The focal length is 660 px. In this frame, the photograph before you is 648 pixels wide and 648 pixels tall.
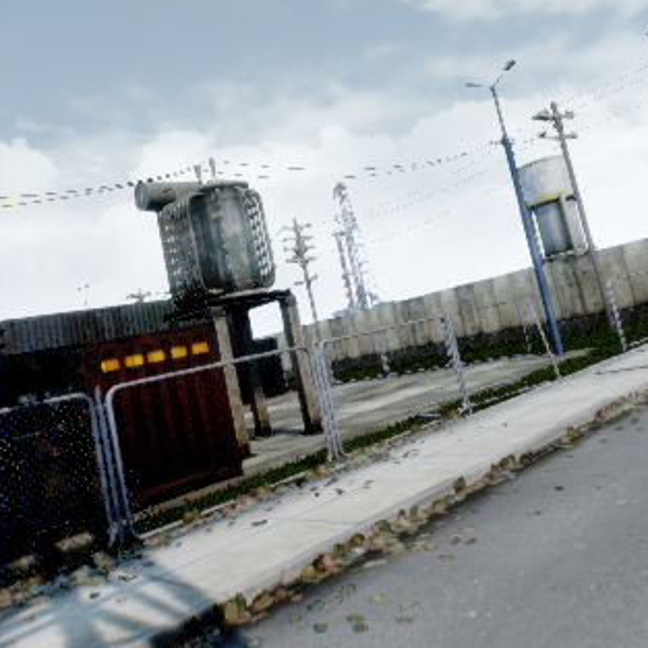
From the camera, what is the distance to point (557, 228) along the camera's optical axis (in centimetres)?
5052

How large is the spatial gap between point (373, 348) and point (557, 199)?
20454 mm

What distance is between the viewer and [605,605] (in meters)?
5.07

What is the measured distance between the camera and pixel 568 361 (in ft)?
66.7

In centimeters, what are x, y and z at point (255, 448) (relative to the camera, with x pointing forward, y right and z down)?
(1673, -161, 294)

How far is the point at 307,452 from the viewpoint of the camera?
1422 cm

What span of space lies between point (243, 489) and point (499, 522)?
17.6ft

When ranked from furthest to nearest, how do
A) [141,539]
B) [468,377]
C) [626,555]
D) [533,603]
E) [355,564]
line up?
1. [468,377]
2. [141,539]
3. [355,564]
4. [626,555]
5. [533,603]

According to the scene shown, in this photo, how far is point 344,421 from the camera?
59.1ft

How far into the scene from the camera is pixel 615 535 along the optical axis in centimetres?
634

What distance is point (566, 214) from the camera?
163ft

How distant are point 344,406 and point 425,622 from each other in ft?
53.3

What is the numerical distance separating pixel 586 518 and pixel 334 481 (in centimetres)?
425

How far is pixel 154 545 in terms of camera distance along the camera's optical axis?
9.02m

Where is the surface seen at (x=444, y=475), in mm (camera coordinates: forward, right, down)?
(9411, 1699, 2053)

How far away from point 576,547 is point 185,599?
12.4ft

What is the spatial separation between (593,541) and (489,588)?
1.22 metres

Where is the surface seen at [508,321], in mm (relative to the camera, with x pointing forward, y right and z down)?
(34483, 9755, -234)

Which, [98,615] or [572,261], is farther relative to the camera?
[572,261]

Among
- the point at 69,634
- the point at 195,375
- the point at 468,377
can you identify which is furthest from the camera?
the point at 468,377

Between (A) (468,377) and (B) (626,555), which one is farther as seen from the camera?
(A) (468,377)

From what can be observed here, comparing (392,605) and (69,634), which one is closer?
(392,605)

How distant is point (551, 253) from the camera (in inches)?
2015
